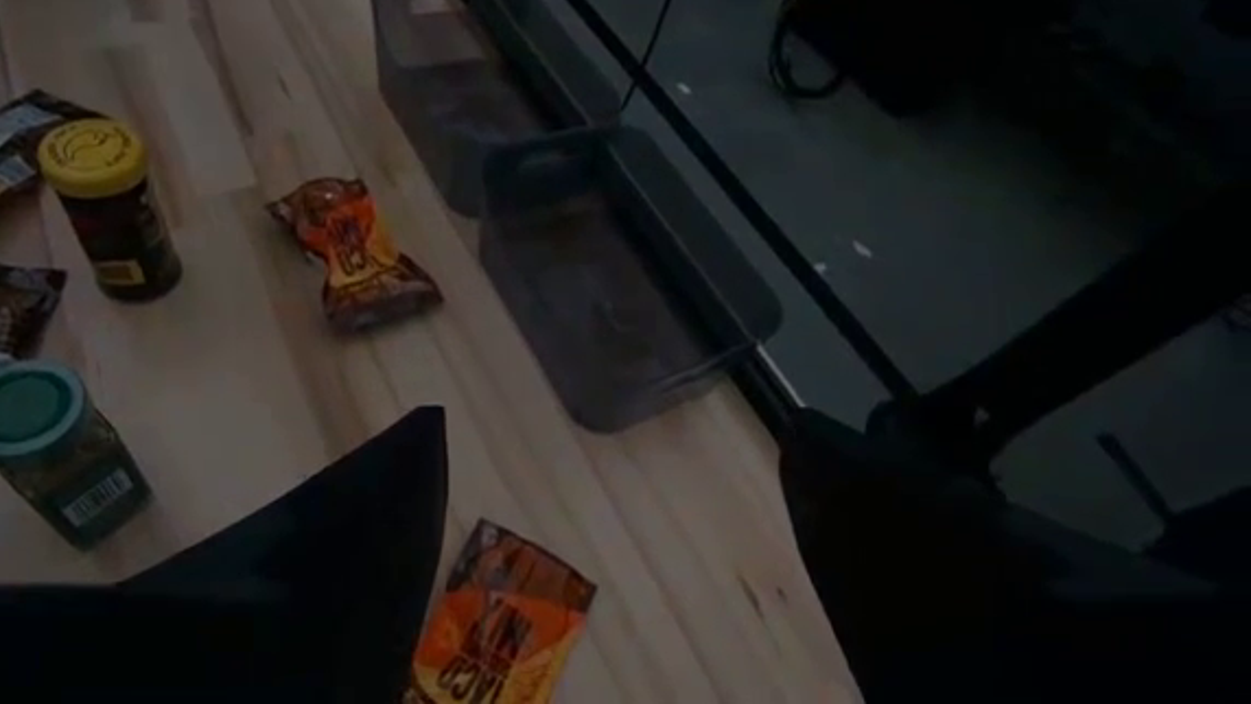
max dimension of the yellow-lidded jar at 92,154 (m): 0.110
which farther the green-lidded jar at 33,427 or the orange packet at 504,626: orange packet
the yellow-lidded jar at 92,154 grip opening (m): 0.044
